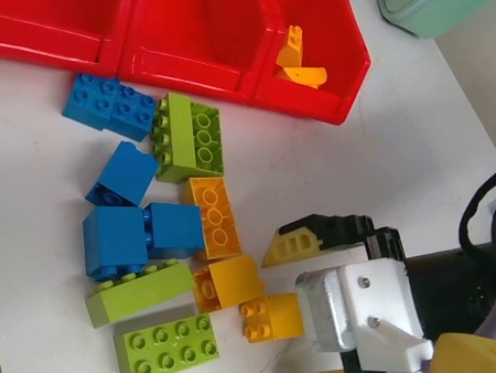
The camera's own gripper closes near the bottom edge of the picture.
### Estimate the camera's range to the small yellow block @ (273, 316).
31.0 cm

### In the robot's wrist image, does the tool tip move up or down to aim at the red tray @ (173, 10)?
Up

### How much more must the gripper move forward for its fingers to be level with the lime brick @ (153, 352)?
13.2 cm

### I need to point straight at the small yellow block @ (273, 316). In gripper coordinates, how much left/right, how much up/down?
4.5 cm to the right / 13.9 cm down

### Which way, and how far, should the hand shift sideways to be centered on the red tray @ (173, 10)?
3.6 cm to the left

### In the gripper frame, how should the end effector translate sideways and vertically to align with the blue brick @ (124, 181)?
5.8 cm to the left / 4.4 cm down

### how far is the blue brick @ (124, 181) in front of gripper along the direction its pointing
19.5 cm

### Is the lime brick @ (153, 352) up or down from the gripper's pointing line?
Down

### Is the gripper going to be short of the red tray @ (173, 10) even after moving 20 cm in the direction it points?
Yes

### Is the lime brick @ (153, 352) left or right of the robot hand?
Left

